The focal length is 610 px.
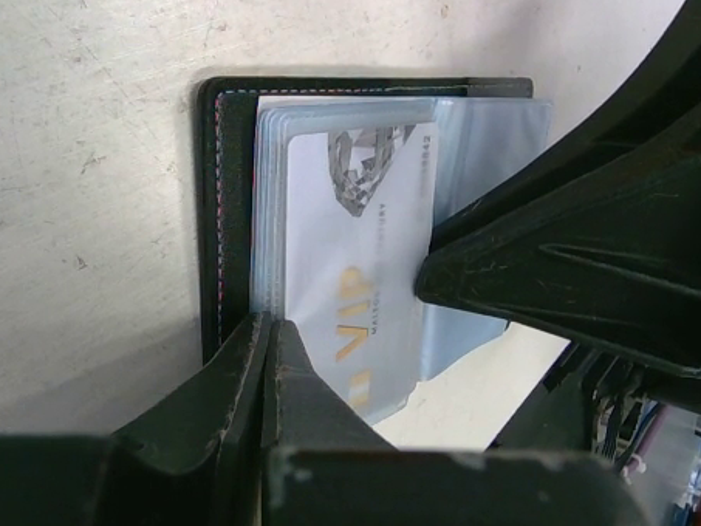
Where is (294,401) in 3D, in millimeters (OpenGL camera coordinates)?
(-8, -21, -91)

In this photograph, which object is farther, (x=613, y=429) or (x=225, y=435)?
(x=613, y=429)

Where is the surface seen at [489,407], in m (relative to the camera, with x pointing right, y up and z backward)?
(0.062, -0.065, -0.283)

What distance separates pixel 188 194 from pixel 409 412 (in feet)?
0.430

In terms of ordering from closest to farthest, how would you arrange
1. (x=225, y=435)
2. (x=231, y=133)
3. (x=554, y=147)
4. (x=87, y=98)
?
(x=225, y=435), (x=87, y=98), (x=231, y=133), (x=554, y=147)

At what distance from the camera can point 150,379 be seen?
134mm

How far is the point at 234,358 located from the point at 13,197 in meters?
0.049

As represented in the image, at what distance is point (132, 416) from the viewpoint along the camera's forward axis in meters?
0.132

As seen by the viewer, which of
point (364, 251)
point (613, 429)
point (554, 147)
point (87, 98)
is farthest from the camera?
point (613, 429)

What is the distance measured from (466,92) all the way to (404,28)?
3.7 cm

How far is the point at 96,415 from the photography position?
0.410 ft

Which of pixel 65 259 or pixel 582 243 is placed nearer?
pixel 65 259

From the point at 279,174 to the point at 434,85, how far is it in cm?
8.0

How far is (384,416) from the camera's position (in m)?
0.194

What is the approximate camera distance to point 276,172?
13.8cm

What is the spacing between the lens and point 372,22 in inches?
6.71

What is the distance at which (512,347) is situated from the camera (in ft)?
0.951

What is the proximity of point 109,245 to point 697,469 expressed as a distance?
0.844 metres

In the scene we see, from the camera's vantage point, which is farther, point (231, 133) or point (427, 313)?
point (427, 313)

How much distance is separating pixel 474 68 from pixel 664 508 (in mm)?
628

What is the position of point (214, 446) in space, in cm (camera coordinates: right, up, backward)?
(-1.6, -2.2, -7.1)

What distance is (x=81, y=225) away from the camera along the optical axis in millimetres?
115

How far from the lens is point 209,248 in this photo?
13.7cm
